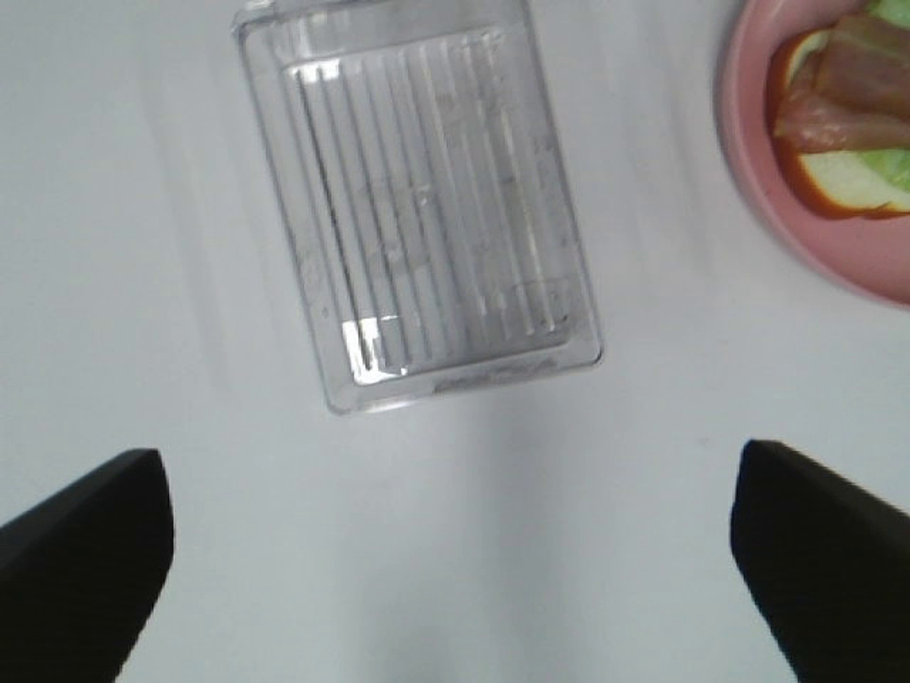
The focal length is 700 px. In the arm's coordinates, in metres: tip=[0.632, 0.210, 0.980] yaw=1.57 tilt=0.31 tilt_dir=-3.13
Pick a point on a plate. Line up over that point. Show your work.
Plate: pixel (863, 252)
Going straight down, the gripper lands at: (444, 345)
Gap right in the image ≈ 0.212 m
Gap up in the image ≈ 0.052 m
Image right, in the arm's axes = (cos(yaw), sin(yaw)) = (cos(1.57), sin(1.57)) = (0.001, 1.000)
Image up, in the arm's axes = (-sin(yaw), cos(yaw)) = (-1.000, 0.001)
Move = gap right × image right + gap up × image up = 0.212 × (0.001, 1.000) + 0.052 × (-1.000, 0.001) = (-0.052, 0.212) m
Target = tip + move = (0.632, 0.210) + (-0.052, 0.212) = (0.580, 0.422) m
Distance to move = √((-0.052)² + 0.212²) = 0.218 m
Already lined up (within 0.02 m)? 0.218 ≥ 0.02, so no
